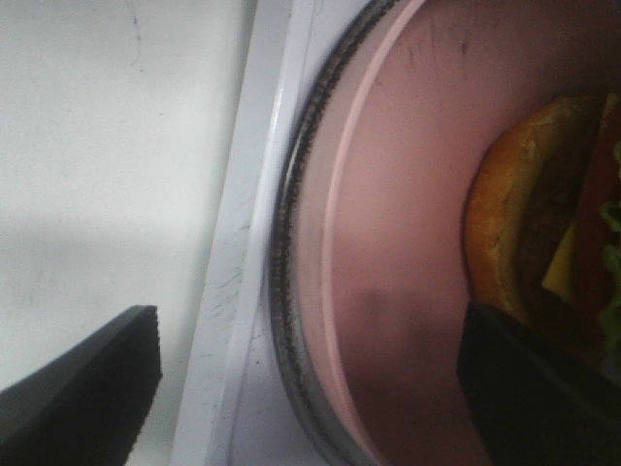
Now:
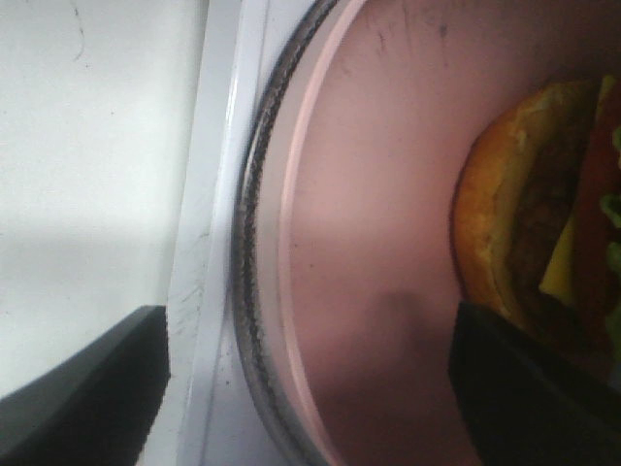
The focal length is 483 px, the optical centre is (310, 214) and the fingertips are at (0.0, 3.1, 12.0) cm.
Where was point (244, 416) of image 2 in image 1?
[272, 393]
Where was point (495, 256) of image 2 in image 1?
[502, 255]
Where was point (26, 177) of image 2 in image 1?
[83, 171]
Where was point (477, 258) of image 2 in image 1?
[486, 257]
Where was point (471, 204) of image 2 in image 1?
[482, 207]
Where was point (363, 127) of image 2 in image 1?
[390, 135]
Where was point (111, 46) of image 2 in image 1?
[163, 52]
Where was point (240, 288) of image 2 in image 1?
[276, 276]
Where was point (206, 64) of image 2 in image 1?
[251, 71]
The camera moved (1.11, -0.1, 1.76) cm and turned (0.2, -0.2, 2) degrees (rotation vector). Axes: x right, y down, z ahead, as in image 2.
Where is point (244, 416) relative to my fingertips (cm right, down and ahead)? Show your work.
Match in image 1: (272, 393)
Lens distortion: small
Without the rotation = (272, 393) rotated by (-0.2, 0.2, -2) degrees = (280, 396)
Disparity in x = 280 - 244 = 36 px
Pixels from centre = 280 - 310 = -30 px
Depth = (focal length · move right - pixels from centre · move ahead) / disparity = (483 · 1.11 - (-30) · 1.76) / 36 = (536.13 - (-52.8)) / 36 = 588.93 / 36 = 16.4 cm
Right of the camera = (x - centre x) · depth / focal length = (244 - 310) · 16.4 / 483 = -2.2 cm
Down from the camera = (y - centre y) · depth / focal length = (416 - 214) · 16.4 / 483 = 6.9 cm
From the fingertips = (right, down, depth) - fingertips = (-2.2, 6.9, 16.4) - (0.0, 3.1, 12.0) = (-2.2, 3.8, 4.4) cm
Would the fingertips close on that exact spot? no
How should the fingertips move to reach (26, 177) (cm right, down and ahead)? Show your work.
Match in image 1: (83, 171)
Lens distortion: small
Without the rotation = (83, 171) rotated by (-0.2, 0.2, -2) degrees = (84, 181)
Disparity in x = 84 - 26 = 58 px
Pixels from centre = 84 - 310 = -226 px
Depth = (focal length · move right - pixels from centre · move ahead) / disparity = (483 · 1.11 - (-226) · 1.76) / 58 = (536.13 - (-397.76)) / 58 = 933.89 / 58 = 16.1 cm
Right of the camera ≈ -9.3 cm
Down from the camera ≈ -1.2 cm
From the fingertips = (right, down, depth) - fingertips = (-9.3, -1.2, 16.1) - (0.0, 3.1, 12.0) = (-9.3, -4.3, 4.1) cm
Would the fingertips close on that exact spot? no
